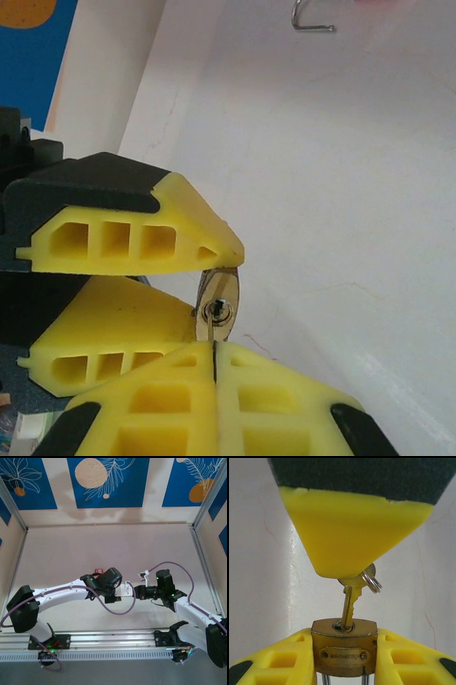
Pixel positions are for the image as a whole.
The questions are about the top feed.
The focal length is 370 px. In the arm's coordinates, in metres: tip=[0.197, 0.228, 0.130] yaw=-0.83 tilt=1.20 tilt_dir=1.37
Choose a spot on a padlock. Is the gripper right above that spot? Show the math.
Padlock: pixel (218, 306)
Where the gripper would land: (455, 370)
Gap right in the image ≈ -0.016 m
Gap up in the image ≈ 0.017 m
Image right, in the arm's axes = (cos(yaw), sin(yaw)) = (cos(-0.83), sin(-0.83)) = (0.675, -0.738)
Image up, in the arm's axes = (-sin(yaw), cos(yaw)) = (0.738, 0.675)
Move = gap right × image right + gap up × image up = -0.016 × (0.675, -0.738) + 0.017 × (0.738, 0.675) = (0.002, 0.023) m
New position = tip + move = (0.197, 0.228) + (0.002, 0.023) = (0.199, 0.251) m
Length of the move = √(0.002² + 0.023²) = 0.023 m
Lined up (within 0.02 m)? 0.023 ≥ 0.02, so no
